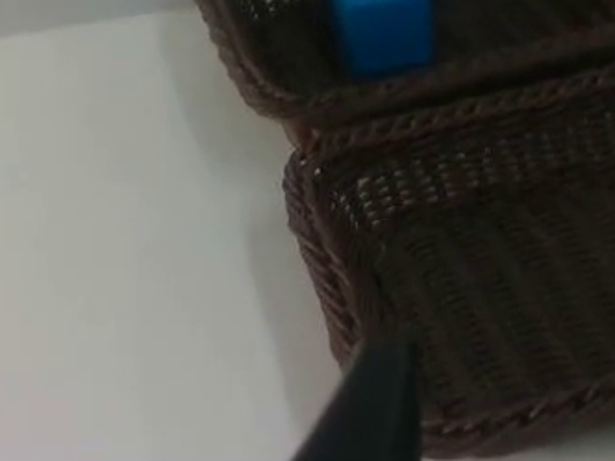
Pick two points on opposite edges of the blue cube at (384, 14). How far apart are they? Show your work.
True span ≈ 5.9 cm
Opposite edges: (331, 23), (430, 7)
Apparent span = √((430 - 331)² + (23 - 7)²) = 100 px
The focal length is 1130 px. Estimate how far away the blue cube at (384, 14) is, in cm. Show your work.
Depth = focal length × true span / apparent span = 1130 × 5.9 / 100 = 66.7 cm
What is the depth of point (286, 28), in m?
0.721
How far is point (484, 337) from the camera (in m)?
0.530
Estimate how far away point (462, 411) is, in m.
0.498
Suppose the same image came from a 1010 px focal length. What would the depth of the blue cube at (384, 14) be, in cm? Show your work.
Depth = focal length × true span / apparent span = 1010 × 5.9 / 100 = 59.6 cm
